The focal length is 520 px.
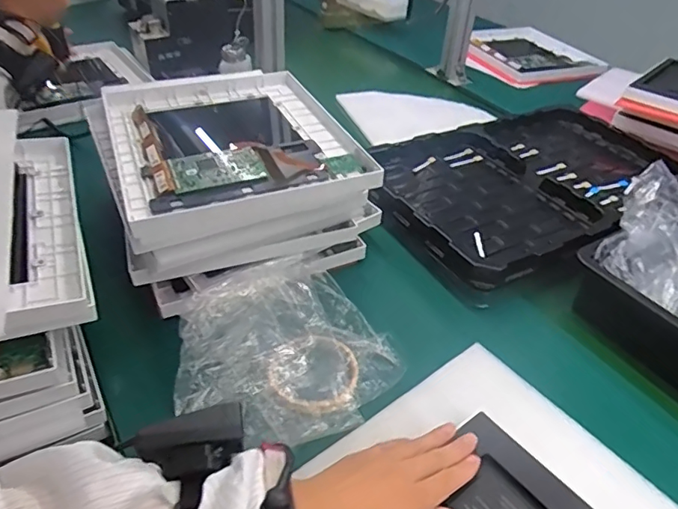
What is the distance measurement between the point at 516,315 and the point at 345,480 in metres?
0.309

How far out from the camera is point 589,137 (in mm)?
884

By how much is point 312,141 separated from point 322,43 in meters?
0.840

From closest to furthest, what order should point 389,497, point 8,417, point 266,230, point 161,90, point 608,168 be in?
point 389,497
point 8,417
point 266,230
point 161,90
point 608,168

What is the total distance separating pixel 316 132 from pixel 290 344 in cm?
26.6

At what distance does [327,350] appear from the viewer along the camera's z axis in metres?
0.519

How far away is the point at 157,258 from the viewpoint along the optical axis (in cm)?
50.0

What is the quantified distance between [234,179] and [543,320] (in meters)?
0.371

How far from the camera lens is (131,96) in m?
0.653

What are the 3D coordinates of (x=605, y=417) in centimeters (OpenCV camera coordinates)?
(28.5, 17.5, 56.0)

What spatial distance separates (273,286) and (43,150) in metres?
0.288

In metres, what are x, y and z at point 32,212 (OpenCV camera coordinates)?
(-0.289, -0.039, 0.492)

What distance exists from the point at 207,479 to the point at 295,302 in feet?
0.837

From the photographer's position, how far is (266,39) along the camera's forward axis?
2.842 ft

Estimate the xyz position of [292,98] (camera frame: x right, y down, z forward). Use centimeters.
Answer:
(-6.2, -20.9, 69.9)

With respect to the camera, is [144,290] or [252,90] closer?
[144,290]

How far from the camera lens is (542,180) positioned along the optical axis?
2.493 ft

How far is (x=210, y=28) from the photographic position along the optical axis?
1.046 m

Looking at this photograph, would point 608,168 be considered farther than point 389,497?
Yes

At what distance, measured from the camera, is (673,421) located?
53.1cm

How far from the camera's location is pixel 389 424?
1.527 ft

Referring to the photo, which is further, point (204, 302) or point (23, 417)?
point (204, 302)

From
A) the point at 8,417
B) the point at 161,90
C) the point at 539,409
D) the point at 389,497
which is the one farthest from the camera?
the point at 161,90
